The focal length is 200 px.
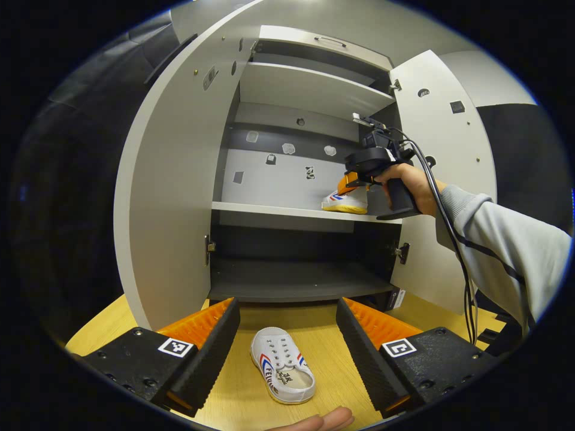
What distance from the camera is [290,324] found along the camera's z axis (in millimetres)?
401

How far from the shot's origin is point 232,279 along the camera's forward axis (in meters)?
0.41

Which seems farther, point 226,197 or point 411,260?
point 226,197

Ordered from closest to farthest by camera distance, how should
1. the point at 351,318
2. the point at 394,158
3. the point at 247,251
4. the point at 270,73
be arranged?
the point at 351,318
the point at 394,158
the point at 270,73
the point at 247,251

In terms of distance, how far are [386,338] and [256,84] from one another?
0.66 meters

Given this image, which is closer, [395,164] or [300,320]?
[395,164]

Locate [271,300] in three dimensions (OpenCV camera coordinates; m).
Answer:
(-0.032, 0.186, 0.333)

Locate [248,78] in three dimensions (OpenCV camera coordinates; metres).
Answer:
(-0.115, -0.453, 0.412)

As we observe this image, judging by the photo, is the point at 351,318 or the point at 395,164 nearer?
the point at 351,318

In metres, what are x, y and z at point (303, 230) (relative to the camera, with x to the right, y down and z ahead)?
(0.054, 0.057, 0.619)

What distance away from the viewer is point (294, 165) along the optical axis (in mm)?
590

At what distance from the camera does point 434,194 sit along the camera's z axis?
20.9 cm

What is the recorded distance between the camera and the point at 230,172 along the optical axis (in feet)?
1.79

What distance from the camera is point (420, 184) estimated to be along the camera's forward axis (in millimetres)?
237

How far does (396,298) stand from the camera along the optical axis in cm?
42.6

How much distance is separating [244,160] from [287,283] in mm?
413

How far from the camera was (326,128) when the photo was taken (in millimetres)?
604

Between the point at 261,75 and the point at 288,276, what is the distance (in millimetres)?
627

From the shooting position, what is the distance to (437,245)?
0.29m

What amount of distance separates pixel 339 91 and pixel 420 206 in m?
0.46

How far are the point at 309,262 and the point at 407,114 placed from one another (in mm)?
574

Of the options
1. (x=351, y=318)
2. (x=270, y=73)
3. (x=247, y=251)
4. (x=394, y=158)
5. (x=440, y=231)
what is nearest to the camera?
(x=351, y=318)

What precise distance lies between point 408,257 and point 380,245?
120mm
